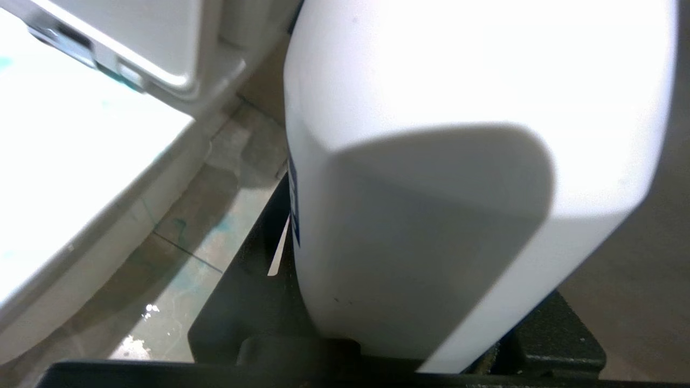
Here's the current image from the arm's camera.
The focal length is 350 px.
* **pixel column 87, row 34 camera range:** 270 millimetres.
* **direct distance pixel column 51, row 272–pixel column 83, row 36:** 190 millimetres.
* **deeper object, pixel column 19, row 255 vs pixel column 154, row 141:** Pixel column 154, row 141.
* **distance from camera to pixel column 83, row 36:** 279 millimetres.
